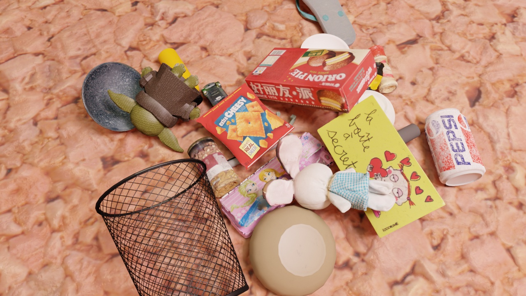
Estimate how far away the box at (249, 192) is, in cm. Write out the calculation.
Edge pixels: (231, 223), (321, 142)
Physical span ≈ 22.4 cm
Apparent span = √((321 − 231)² + (223 − 142)²) = 121 px
Focal length ≈ 380 px
Distance from the camera = focal length × physical span ÷ apparent span = 380 × 22.4 ÷ 121 = 70.3 cm
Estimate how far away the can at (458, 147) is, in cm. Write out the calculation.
Edge pixels: (438, 110), (466, 184)
Physical span ≈ 15.2 cm
Apparent span = √((466 − 438)² + (184 − 110)²) = 79 px
Distance from the camera = focal length × physical span ÷ apparent span = 380 × 15.2 ÷ 79 = 73.1 cm
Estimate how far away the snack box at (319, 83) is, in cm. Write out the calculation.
Edge pixels: (245, 77), (372, 80)
Physical span ≈ 24.7 cm
Apparent span = √((372 − 245)² + (80 − 77)²) = 127 px
Distance from the camera = focal length × physical span ÷ apparent span = 380 × 24.7 ÷ 127 = 73.9 cm
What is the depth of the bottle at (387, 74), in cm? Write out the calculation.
Edge pixels: (379, 45), (388, 93)
Physical span ≈ 10.8 cm
Apparent span = √((388 − 379)² + (93 − 45)²) = 49 px
Distance from the camera = focal length × physical span ÷ apparent span = 380 × 10.8 ÷ 49 = 83.8 cm
